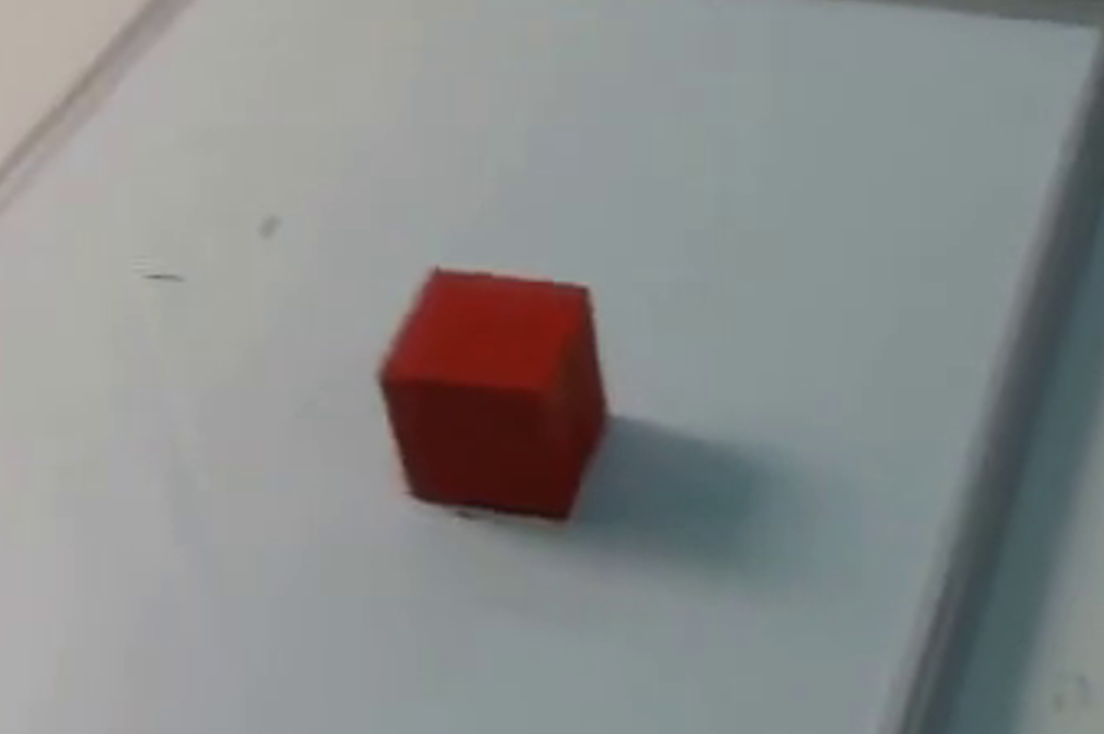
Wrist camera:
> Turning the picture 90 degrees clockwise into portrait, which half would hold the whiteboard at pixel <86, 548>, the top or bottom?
top
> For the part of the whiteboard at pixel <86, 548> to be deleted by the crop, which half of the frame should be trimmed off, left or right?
left
